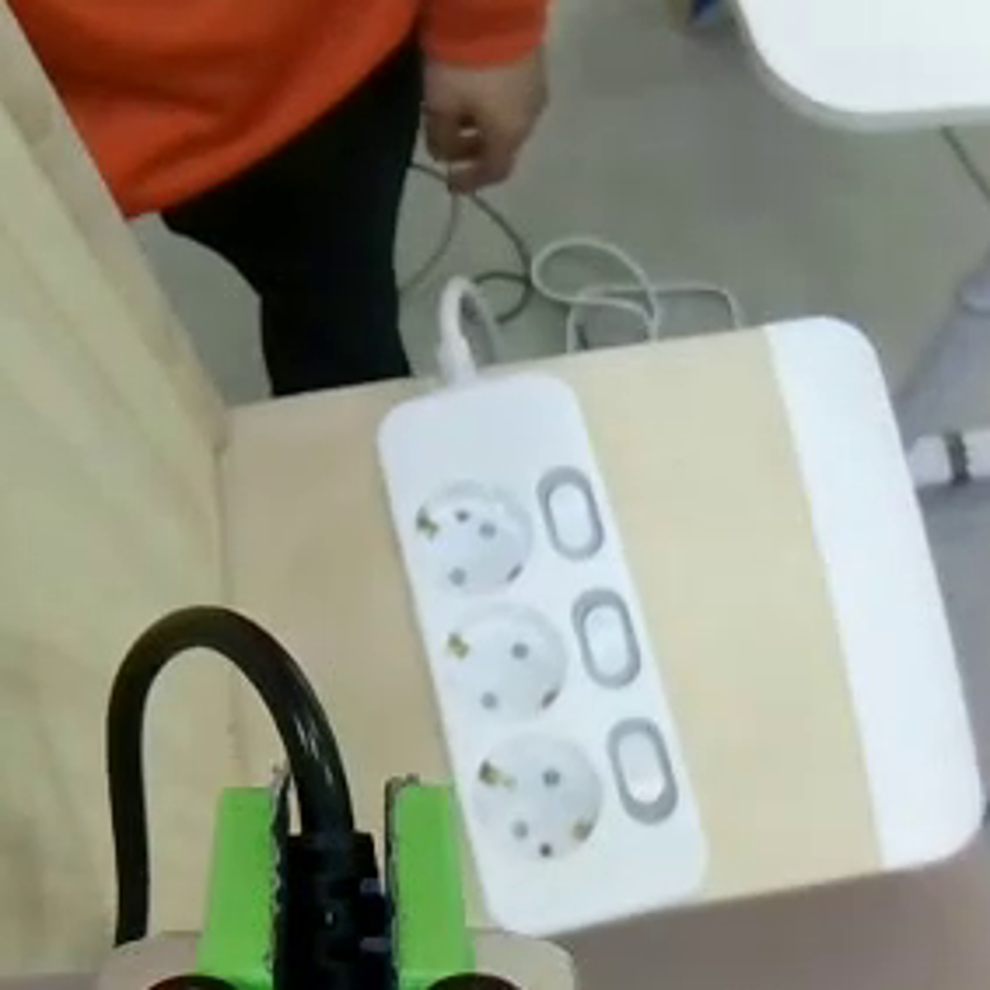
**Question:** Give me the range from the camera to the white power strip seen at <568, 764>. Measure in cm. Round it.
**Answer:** approximately 37 cm

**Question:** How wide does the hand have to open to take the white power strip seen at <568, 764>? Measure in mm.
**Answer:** approximately 68 mm

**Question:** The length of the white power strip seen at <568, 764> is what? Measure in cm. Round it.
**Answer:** approximately 18 cm

